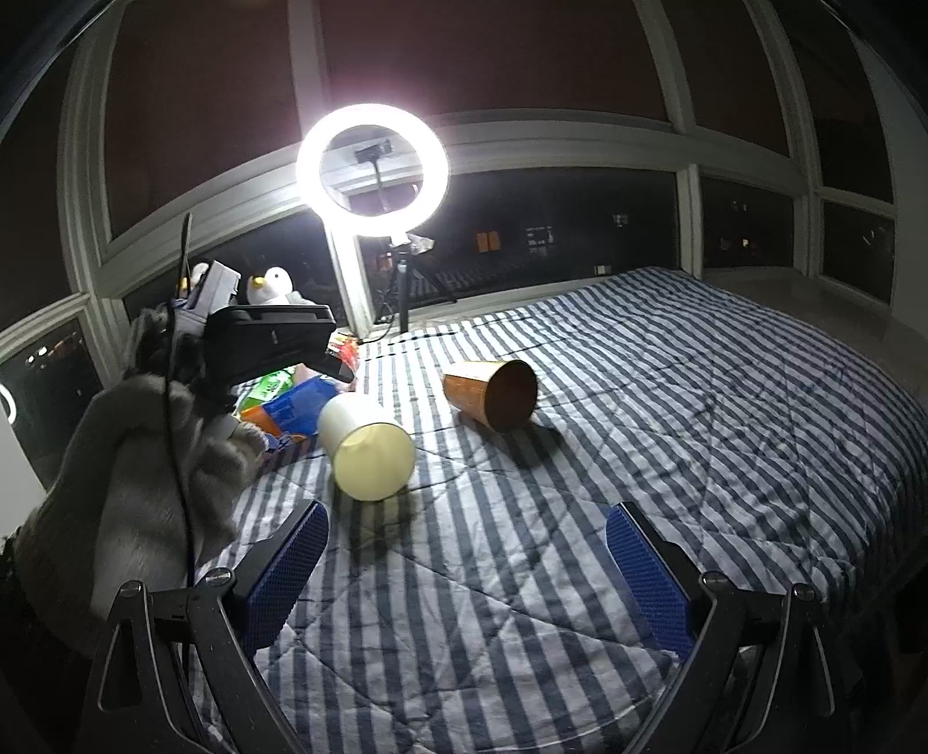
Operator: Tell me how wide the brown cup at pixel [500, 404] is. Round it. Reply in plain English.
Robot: The true width of the brown cup at pixel [500, 404] is 9 centimetres.
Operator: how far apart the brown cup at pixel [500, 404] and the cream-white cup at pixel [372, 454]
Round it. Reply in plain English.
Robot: The distance separating the brown cup at pixel [500, 404] and the cream-white cup at pixel [372, 454] is roughly 15 centimetres.
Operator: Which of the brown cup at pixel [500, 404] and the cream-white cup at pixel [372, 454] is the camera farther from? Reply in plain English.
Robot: In this photo, of the brown cup at pixel [500, 404] and the cream-white cup at pixel [372, 454], the more distant one is the brown cup.
